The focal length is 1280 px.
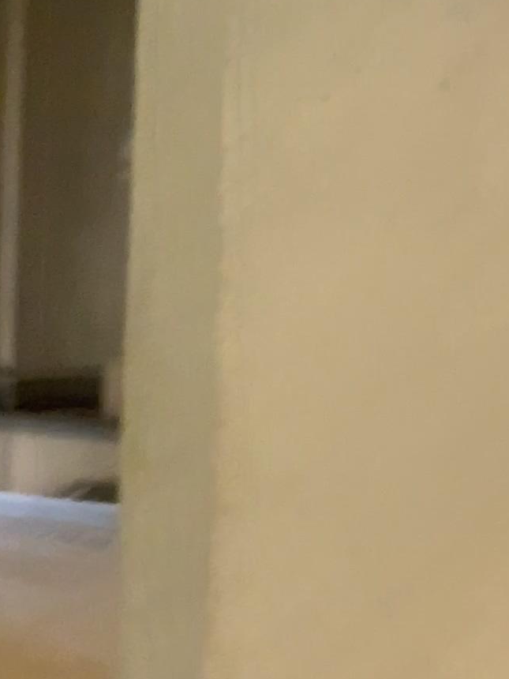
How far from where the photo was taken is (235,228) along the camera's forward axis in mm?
1648

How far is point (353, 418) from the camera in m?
1.62

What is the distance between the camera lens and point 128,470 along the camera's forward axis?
1.90 metres

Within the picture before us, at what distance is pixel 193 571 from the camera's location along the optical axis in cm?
184

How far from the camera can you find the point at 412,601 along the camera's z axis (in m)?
1.62

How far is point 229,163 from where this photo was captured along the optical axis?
1651mm

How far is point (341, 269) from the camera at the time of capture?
1.61 m

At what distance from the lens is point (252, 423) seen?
165cm

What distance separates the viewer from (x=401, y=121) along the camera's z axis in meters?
1.58
